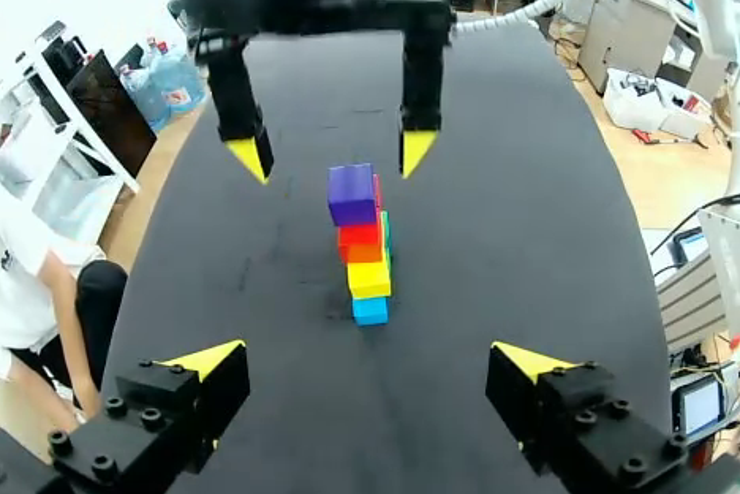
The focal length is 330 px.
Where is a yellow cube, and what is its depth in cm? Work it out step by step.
Pixel: (367, 277)
Edge pixels: (349, 276), (390, 272)
Size in the image = sqrt((390 - 349)^2 + (276 - 272)^2) = 41 px
Actual size ≈ 3.1 cm
Depth = focal length * actual size / size in the image = 330 * 3.1 / 41 = 25.0 cm
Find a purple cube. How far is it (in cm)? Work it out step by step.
Pixel: (353, 186)
Edge pixels: (348, 165), (354, 223)
Size in the image = sqrt((354 - 348)^2 + (223 - 165)^2) = 58 px
Actual size ≈ 4.1 cm
Depth = focal length * actual size / size in the image = 330 * 4.1 / 58 = 23.3 cm
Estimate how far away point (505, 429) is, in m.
0.246
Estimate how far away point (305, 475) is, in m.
0.241
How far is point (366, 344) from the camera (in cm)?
30.6
